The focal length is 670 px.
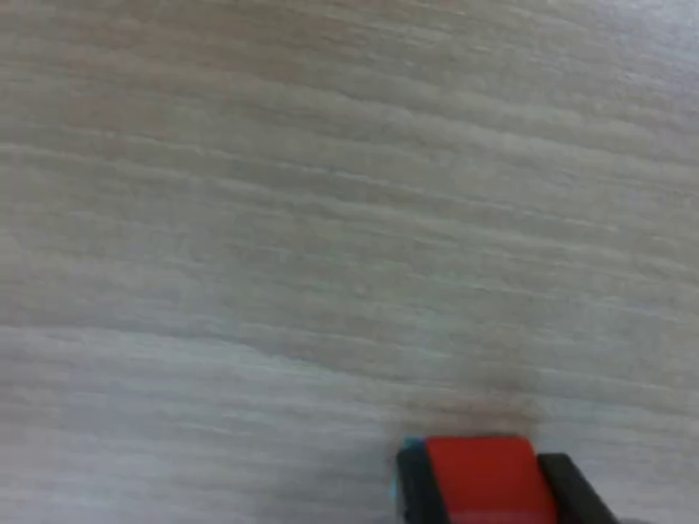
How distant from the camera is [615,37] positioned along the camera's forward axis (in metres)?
0.134

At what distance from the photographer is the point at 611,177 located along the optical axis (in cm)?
14.4

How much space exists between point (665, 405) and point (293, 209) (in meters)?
0.104

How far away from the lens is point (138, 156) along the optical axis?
0.451ft

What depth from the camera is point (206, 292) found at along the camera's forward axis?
0.489 feet

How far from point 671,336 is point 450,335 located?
0.052m

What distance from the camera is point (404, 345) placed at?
15.7cm

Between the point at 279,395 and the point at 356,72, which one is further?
the point at 279,395

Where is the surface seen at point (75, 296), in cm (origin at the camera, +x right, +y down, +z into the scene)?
(-6.0, 0.7, 14.8)

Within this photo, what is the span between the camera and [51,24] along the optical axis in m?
0.128

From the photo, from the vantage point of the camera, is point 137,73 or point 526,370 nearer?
point 137,73

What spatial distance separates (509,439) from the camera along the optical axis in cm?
16.2

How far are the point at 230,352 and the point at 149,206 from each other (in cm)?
3.8

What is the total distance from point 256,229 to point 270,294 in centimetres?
1.6

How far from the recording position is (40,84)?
0.432ft

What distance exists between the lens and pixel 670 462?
172 millimetres

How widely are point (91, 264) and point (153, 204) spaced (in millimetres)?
20

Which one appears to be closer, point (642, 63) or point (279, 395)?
point (642, 63)

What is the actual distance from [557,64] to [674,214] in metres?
0.043

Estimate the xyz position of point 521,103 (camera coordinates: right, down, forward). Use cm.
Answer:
(3.5, -3.3, 13.7)

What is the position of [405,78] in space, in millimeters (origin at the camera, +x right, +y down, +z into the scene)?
(11, -37, 134)
